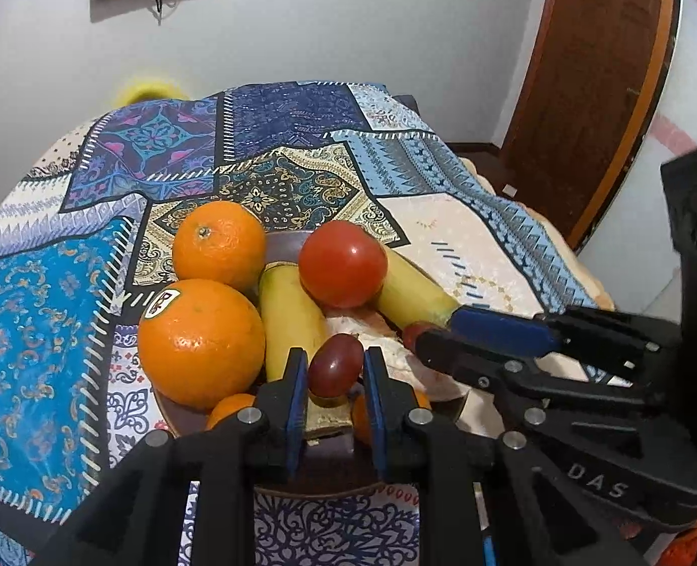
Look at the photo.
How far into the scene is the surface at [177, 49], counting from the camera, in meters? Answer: 0.737
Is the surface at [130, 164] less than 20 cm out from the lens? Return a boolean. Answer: false
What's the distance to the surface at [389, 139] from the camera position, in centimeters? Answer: 39.9
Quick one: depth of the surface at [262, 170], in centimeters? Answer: 31.0
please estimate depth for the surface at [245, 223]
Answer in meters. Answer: 0.175
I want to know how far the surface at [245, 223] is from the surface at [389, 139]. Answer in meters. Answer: 0.304
